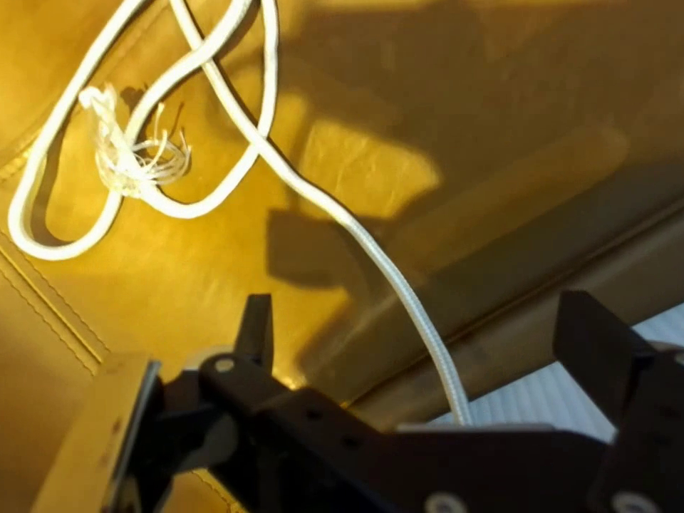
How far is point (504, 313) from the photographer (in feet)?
0.794

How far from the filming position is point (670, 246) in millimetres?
221

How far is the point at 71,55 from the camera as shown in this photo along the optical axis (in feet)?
0.779

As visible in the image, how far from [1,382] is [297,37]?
0.638 feet

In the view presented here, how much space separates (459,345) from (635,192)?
10.0 cm

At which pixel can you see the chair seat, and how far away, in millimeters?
(188, 286), 255 millimeters

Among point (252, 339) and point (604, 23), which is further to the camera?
point (604, 23)

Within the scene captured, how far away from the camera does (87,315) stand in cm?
25.0

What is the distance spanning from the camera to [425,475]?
7.5 cm

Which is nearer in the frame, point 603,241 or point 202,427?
point 202,427

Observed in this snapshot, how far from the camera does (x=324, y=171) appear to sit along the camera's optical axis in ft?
0.782

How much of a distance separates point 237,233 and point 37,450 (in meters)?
0.125

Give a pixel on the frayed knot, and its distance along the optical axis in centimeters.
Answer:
[124, 161], 24.6 centimeters

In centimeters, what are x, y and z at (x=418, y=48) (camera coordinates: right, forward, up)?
(3.2, 22.1, 8.7)

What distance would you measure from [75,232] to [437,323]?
0.599 feet

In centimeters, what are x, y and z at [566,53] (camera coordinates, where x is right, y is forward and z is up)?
(9.1, 21.5, 8.2)

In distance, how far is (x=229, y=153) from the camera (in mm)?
242

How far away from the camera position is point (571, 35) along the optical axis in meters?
0.213

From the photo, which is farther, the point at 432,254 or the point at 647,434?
the point at 432,254
